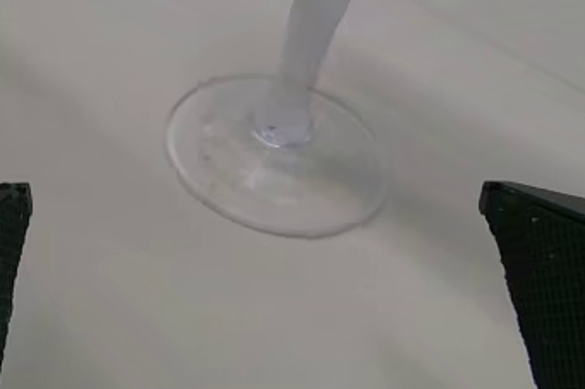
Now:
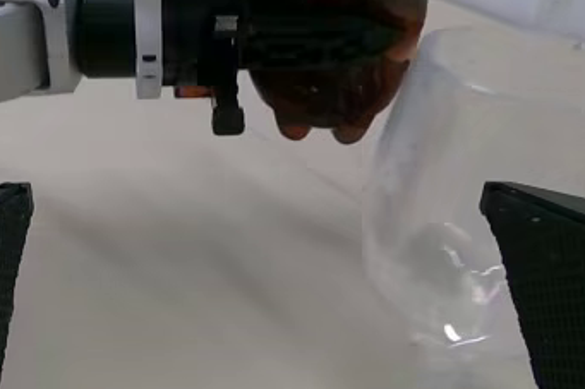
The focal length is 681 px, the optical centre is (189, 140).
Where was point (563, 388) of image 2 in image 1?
on the gripper
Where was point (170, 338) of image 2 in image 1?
out of view
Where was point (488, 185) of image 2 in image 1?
on the gripper
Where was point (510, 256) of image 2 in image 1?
on the gripper
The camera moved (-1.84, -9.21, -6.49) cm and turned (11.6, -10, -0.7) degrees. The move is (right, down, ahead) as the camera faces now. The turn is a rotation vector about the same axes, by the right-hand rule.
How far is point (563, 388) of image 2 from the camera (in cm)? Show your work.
In image 1: it moves with the camera, so can't triangulate
Depth ≈ 8.2 cm
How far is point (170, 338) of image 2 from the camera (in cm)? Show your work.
In image 1: out of view, so can't triangulate
Depth ≈ 32.7 cm
